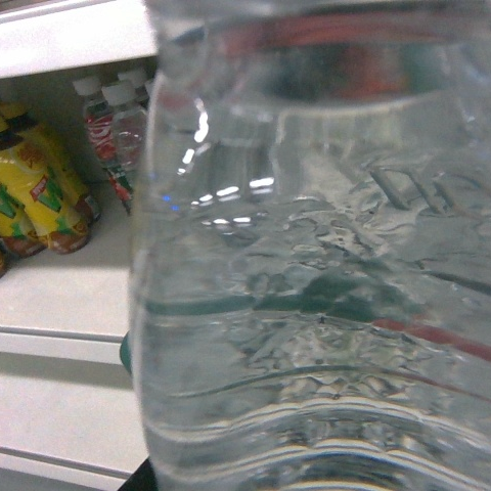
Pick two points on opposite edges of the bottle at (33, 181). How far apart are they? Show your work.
Physical span ≈ 5.7 cm
Opposite edges: (14, 196), (49, 170)
Apparent span = sqrt((49 - 14)^2 + (196 - 170)^2) = 44 px
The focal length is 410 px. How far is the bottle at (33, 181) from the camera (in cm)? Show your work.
Distance from the camera = focal length * physical span / apparent span = 410 * 5.7 / 44 = 53.1 cm
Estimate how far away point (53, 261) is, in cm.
61.2
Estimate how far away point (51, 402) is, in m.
0.736
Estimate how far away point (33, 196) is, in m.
0.554
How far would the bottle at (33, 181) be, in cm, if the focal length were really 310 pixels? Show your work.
Distance from the camera = focal length * physical span / apparent span = 310 * 5.7 / 44 = 40.2 cm
